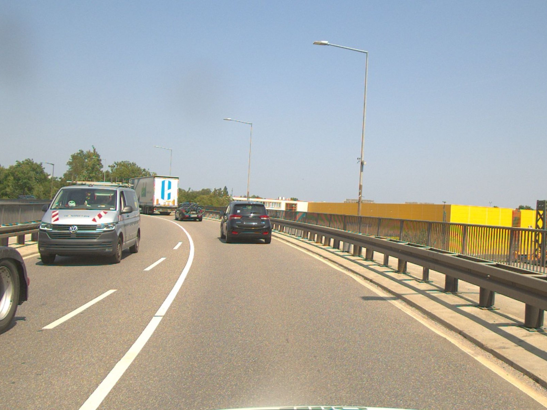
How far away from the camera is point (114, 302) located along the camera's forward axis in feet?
27.4

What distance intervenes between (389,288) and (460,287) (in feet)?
3.97

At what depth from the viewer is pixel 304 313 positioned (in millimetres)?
7582

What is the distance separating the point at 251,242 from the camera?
71.6 ft

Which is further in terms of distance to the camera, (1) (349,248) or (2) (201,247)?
(2) (201,247)

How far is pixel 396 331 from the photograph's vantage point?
21.6 ft

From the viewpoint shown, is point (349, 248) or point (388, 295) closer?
point (388, 295)

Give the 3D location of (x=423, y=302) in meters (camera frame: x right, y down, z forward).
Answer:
(2.21, 1.37, 8.05)

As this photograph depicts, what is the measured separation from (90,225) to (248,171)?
122 feet

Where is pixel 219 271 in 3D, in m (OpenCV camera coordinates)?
(-1.20, 1.42, 12.47)

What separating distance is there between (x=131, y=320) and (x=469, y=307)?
14.8ft

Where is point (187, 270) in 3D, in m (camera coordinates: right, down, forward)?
(-1.91, 1.40, 12.42)

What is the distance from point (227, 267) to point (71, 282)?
3.85 meters

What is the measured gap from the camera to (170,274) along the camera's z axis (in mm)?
11632

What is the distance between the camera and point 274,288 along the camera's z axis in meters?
9.81

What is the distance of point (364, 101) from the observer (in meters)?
26.0

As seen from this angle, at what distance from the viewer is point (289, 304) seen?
8.21 metres

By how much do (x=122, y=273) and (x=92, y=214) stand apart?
2949 mm

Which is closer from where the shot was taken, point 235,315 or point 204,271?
point 235,315

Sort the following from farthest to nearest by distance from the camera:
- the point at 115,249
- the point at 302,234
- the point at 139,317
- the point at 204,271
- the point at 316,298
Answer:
the point at 302,234, the point at 115,249, the point at 204,271, the point at 316,298, the point at 139,317

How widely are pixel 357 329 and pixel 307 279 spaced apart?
4483 millimetres

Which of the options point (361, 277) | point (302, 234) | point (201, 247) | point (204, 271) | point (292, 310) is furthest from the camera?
point (302, 234)

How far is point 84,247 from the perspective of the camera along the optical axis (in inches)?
545
